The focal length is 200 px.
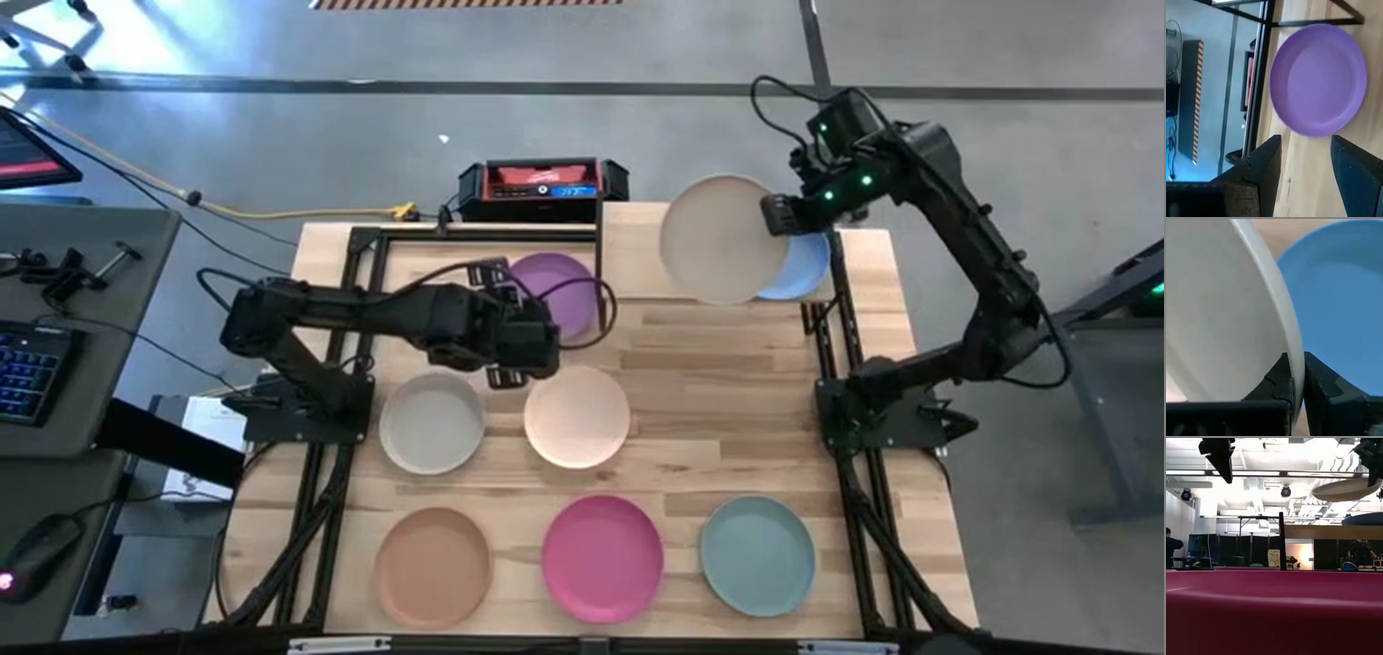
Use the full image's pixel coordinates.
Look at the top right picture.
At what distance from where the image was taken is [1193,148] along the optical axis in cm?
249.2

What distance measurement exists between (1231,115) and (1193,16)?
1386 mm

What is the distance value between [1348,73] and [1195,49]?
2.386 metres

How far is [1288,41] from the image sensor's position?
0.372 metres

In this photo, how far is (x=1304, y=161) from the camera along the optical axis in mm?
387

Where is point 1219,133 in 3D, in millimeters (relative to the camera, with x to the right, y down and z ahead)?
(-574, 266, 2125)

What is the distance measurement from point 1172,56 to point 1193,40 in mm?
640

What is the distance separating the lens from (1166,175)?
3105mm

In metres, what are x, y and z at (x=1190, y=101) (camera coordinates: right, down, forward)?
(-1.031, -0.085, 2.496)

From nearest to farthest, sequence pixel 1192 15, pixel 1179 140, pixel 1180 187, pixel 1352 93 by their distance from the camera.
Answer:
pixel 1180 187 → pixel 1352 93 → pixel 1192 15 → pixel 1179 140

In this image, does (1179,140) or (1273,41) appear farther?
(1179,140)

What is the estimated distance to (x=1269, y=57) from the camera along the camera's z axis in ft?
1.443

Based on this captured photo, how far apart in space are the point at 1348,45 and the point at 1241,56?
1.668 metres

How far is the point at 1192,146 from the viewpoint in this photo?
2512 millimetres

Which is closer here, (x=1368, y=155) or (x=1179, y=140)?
(x=1368, y=155)

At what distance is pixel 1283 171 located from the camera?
42.6 centimetres

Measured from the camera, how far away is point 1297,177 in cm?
40.2
